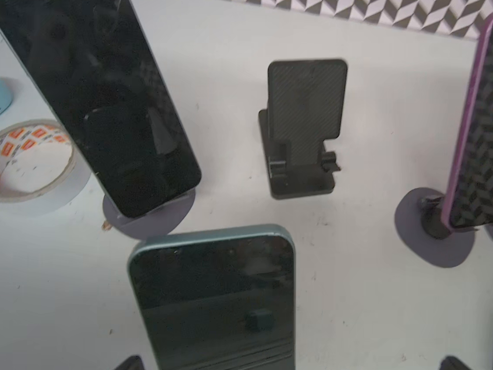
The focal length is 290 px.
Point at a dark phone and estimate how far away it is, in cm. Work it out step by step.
Pixel: (217, 327)
Edges: (150, 342), (295, 330)
Span in pixels = sqrt((295 - 150)**2 + (342 - 330)**2) = 145 px
Actual span ~ 7.3 cm
Depth = focal length * actual span / span in pixels = 290 * 7.3 / 145 = 14.6 cm
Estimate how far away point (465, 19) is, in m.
0.472
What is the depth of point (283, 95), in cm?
25.9
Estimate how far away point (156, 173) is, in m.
0.239
